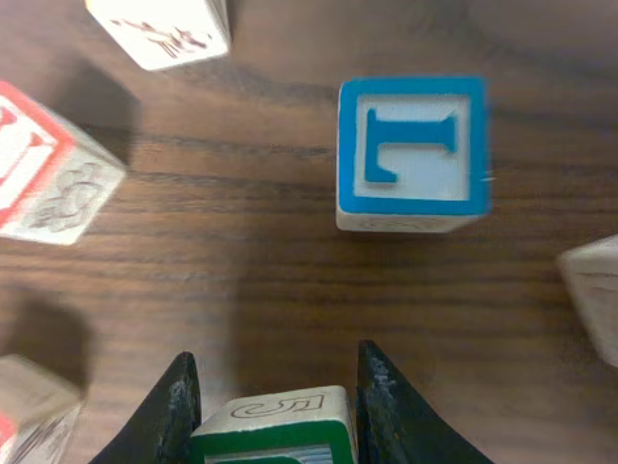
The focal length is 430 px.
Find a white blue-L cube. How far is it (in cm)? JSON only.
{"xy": [413, 185], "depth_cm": 8.9}
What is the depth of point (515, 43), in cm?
11.8
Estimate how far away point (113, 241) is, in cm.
13.0
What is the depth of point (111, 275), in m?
0.129
